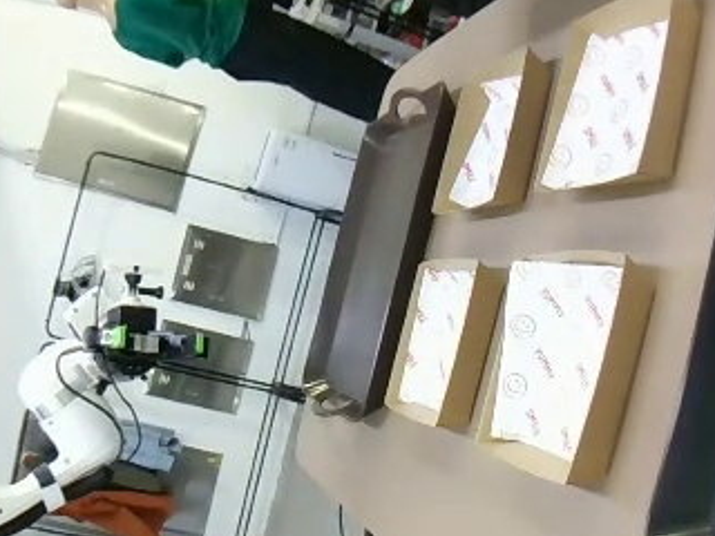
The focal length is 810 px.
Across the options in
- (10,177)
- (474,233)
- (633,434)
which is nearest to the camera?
(633,434)

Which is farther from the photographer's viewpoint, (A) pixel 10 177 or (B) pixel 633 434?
(A) pixel 10 177

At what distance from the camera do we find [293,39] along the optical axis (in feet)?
9.443

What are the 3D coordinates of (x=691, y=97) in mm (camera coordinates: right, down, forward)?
(209, -114, 480)

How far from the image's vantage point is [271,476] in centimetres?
428.2

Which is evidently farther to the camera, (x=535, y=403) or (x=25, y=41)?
(x=25, y=41)

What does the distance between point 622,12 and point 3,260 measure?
3.966m

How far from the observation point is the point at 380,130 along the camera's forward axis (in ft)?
3.637

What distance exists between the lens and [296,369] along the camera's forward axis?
438.0 centimetres

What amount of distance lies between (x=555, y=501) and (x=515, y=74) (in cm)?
37.4

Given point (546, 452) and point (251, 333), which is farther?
point (251, 333)

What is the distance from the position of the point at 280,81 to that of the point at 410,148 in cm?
211.7

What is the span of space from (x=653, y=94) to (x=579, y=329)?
158 mm

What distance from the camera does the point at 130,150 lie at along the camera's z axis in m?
4.203

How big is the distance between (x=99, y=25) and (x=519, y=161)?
13.254 ft

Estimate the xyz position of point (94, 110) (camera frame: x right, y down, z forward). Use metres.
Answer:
(-1.394, -0.870, 4.155)

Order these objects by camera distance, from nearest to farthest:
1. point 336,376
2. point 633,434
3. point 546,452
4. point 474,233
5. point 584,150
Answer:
point 633,434
point 546,452
point 584,150
point 474,233
point 336,376

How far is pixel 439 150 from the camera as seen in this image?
87.2 centimetres

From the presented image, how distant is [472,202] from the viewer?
72.3 cm

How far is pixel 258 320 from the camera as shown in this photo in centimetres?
434.5

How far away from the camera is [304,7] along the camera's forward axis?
10.110ft

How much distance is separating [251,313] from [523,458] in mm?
3876

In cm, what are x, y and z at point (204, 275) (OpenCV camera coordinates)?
(-81.6, 3.1, 428.5)
